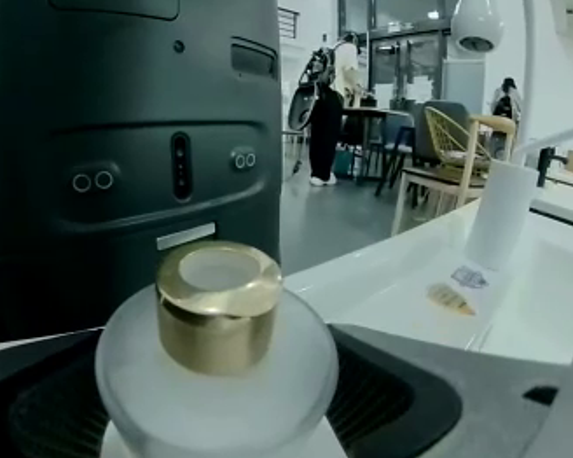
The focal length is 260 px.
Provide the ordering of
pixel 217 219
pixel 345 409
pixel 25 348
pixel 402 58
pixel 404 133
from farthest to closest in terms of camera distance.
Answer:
pixel 402 58
pixel 404 133
pixel 217 219
pixel 345 409
pixel 25 348

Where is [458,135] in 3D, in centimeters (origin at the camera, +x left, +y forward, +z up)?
(-106.6, 148.2, 53.6)

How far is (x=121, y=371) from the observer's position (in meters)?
0.071

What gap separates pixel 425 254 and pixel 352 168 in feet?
9.955

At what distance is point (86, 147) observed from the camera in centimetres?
22.6

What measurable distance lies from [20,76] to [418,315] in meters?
0.423

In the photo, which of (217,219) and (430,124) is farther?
(430,124)

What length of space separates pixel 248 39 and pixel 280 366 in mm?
433

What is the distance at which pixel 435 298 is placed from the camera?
21.8 centimetres

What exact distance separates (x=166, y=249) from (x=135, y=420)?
0.304 meters

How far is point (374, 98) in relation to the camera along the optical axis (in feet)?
16.941

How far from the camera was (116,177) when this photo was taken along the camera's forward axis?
26.1 centimetres

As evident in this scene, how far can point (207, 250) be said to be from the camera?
8.2 cm

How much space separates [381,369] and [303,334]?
2.9 cm

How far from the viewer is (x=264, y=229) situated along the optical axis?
52.3cm

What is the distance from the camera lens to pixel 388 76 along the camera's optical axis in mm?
4973

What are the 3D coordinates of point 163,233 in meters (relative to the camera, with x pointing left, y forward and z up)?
(0.164, 0.329, -0.008)

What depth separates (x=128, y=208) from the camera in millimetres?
284

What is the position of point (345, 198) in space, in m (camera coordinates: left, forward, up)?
(-0.527, 2.393, 0.269)

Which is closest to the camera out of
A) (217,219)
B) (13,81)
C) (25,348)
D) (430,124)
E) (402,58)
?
(25,348)

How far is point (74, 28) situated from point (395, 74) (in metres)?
6.043

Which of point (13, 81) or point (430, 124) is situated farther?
point (430, 124)

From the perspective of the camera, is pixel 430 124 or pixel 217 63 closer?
pixel 217 63
